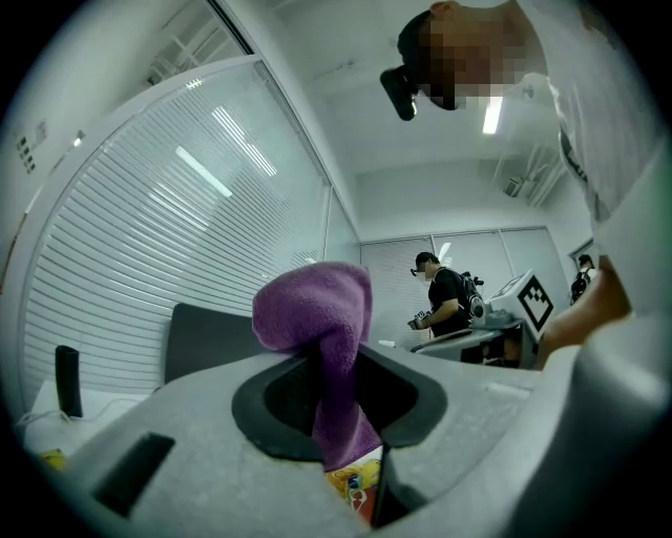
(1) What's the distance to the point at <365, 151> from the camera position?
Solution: 2462 millimetres
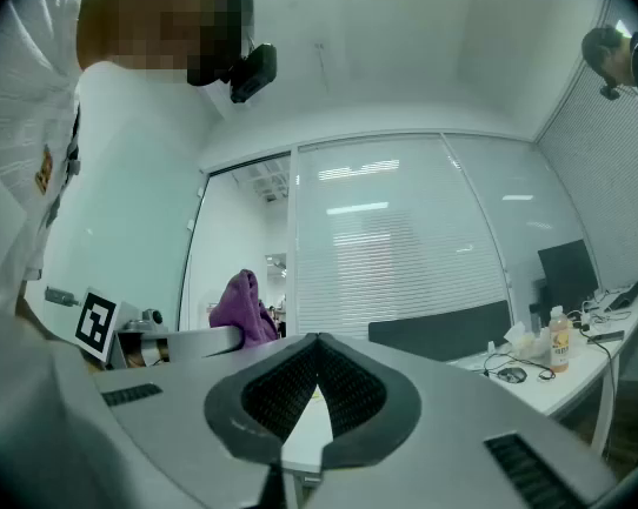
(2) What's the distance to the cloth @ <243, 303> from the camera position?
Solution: 174 millimetres
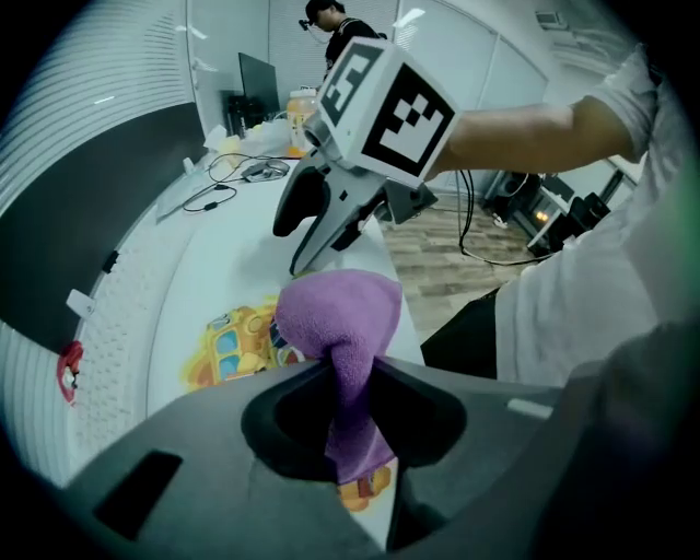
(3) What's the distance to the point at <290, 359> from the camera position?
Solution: 139 millimetres
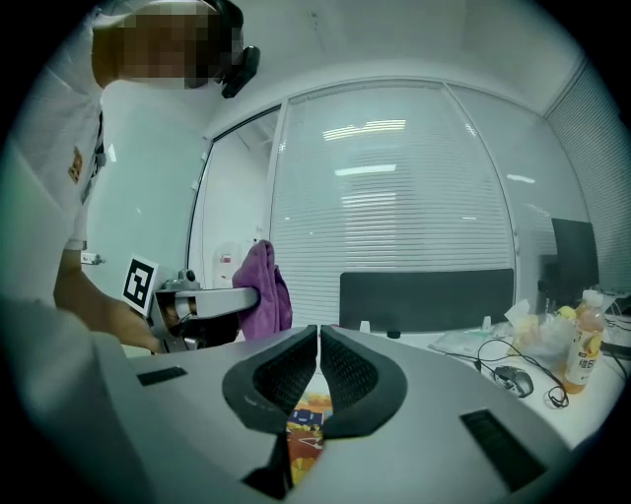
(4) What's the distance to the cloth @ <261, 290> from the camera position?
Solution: 173 millimetres
